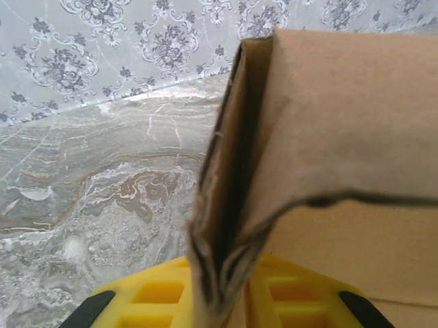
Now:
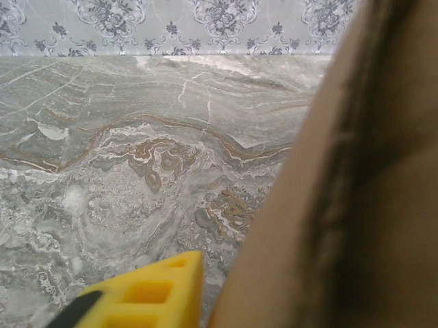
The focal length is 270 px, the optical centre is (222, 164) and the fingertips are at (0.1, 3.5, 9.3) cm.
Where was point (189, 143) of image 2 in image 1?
[168, 170]
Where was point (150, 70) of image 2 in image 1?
[114, 114]
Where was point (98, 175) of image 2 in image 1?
[91, 221]
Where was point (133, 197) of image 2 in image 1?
[129, 231]
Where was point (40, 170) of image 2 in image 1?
[34, 231]
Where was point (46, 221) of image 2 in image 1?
[52, 277]
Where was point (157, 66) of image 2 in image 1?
[120, 109]
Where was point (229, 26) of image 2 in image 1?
[177, 59]
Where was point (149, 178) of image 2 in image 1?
[140, 211]
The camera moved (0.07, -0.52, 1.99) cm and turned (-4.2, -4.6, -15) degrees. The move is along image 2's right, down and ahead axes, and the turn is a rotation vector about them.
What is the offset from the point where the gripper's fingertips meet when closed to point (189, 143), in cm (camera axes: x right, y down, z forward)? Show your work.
In image 1: (168, 170)
Lens distortion: small
With the camera's turn undone = (168, 170) rotated by (4.2, 4.6, 15) degrees = (193, 139)
Parallax in x = 193 − 189 = 4 px, too small to triangulate
Depth ≈ 22.2 cm
Right of the camera = (x − centre x) × depth ÷ focal length = (189 − 222) × 22.2 ÷ 270 = -2.7 cm
Down from the camera = (y − centre y) × depth ÷ focal length = (143 − 164) × 22.2 ÷ 270 = -1.7 cm
From the fingertips = (right, down, depth) − fingertips = (-2.7, -1.7, 22.2) − (0.1, 3.5, 9.3) = (-2.8, -5.2, 12.9) cm
Between the fingers? no
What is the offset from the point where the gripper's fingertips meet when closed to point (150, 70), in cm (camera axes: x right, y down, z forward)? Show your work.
In image 1: (114, 114)
Lens distortion: small
With the camera's turn undone = (114, 114) rotated by (4.2, 4.6, 15) degrees = (155, 72)
Parallax in x = 155 − 150 = 5 px, too small to triangulate
Depth ≈ 26.9 cm
Right of the camera = (x − centre x) × depth ÷ focal length = (150 − 222) × 26.9 ÷ 270 = -7.2 cm
Down from the camera = (y − centre y) × depth ÷ focal length = (70 − 164) × 26.9 ÷ 270 = -9.4 cm
From the fingertips = (right, down, depth) − fingertips = (-7.2, -9.4, 26.9) − (0.1, 3.5, 9.3) = (-7.3, -12.9, 17.6) cm
Between the fingers? no
